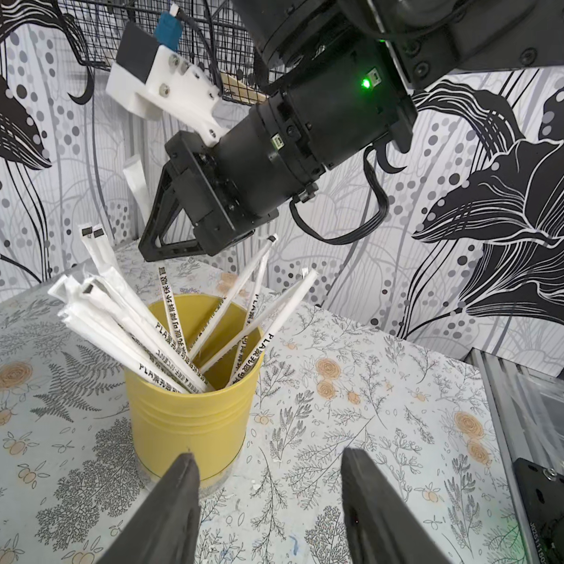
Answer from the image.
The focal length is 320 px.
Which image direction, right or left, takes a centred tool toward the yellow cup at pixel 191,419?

left

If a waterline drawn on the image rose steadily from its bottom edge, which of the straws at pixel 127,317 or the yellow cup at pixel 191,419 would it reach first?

the yellow cup

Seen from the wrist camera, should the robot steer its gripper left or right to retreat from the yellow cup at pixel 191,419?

right

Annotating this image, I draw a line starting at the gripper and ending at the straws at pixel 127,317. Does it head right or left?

left

